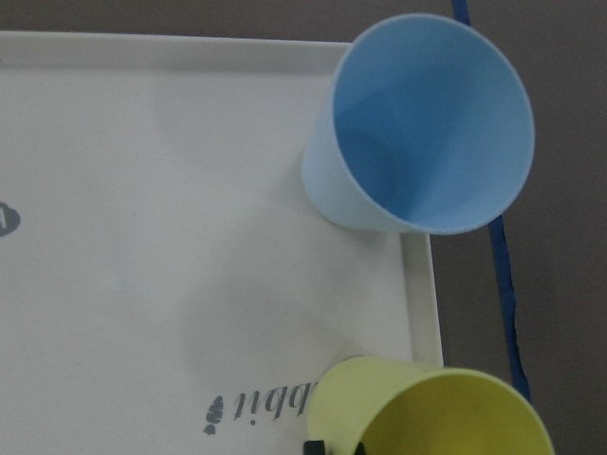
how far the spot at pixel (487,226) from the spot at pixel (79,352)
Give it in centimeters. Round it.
21 cm
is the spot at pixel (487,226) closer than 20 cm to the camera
No
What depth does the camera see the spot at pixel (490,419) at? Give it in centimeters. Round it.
16 cm
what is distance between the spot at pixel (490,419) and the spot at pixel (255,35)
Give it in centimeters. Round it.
20 cm
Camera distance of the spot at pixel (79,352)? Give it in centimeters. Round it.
19 cm
